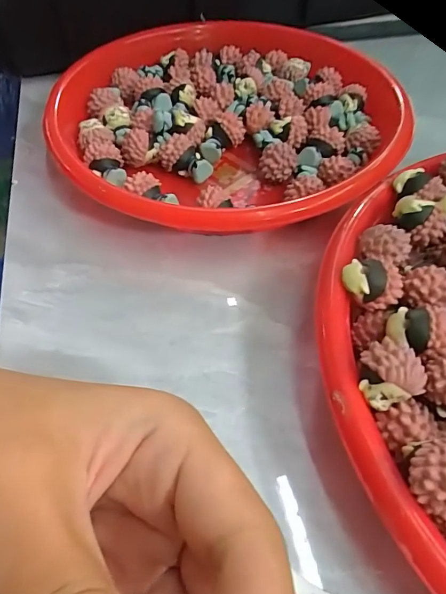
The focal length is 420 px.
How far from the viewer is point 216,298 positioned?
0.618 feet

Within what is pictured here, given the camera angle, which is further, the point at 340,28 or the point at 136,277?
the point at 340,28

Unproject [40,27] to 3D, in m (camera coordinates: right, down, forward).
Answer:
(-0.137, -0.202, 0.318)

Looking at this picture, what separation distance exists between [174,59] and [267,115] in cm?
8.4

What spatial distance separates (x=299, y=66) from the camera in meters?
0.28

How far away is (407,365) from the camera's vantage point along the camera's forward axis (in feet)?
0.41

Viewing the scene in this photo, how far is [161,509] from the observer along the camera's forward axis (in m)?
0.10

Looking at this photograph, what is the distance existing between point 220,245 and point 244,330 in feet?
0.17

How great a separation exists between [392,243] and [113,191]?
0.390 feet

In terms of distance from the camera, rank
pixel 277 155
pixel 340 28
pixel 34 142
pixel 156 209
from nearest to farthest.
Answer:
pixel 156 209
pixel 277 155
pixel 34 142
pixel 340 28

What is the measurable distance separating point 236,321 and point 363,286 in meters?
0.06

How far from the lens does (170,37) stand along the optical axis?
0.976ft

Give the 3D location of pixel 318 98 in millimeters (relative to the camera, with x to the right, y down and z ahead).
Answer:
(58, -121, 257)

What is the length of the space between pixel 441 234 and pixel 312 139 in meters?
0.10

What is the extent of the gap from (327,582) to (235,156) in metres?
0.21

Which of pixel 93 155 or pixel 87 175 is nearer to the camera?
pixel 87 175

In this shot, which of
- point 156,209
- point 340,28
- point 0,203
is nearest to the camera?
point 156,209

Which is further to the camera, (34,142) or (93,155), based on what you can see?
(34,142)

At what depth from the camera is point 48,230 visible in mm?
217

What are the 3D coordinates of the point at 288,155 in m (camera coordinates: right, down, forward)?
(0.034, -0.072, 0.216)

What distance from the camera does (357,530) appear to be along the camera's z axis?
0.13 metres

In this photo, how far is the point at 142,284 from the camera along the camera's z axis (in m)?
0.20

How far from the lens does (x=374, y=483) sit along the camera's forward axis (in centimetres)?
11.6
